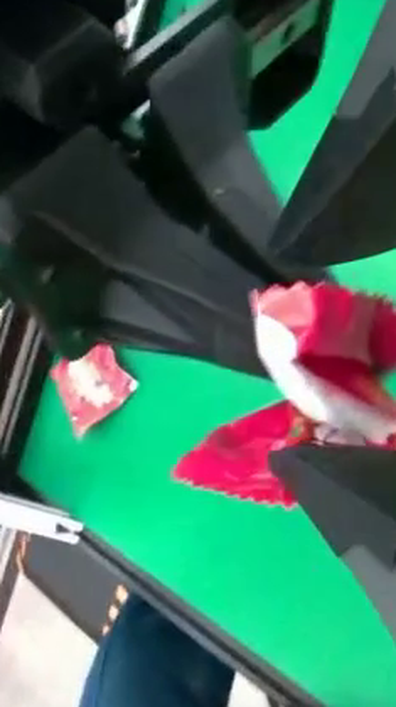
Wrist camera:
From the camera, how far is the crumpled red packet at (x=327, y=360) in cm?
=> 10.3 cm or so.
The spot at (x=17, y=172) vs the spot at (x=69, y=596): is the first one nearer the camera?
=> Yes
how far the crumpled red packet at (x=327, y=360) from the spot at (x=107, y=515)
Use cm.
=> Straight line: 39.1 cm.
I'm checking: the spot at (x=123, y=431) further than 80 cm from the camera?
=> No
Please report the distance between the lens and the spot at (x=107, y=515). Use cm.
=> Looks like 45.6 cm.
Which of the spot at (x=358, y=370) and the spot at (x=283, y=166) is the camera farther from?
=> The spot at (x=283, y=166).
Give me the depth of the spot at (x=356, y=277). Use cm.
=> I'd estimate 35.9 cm.
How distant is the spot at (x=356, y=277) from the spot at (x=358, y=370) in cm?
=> Best guess: 26.8 cm.
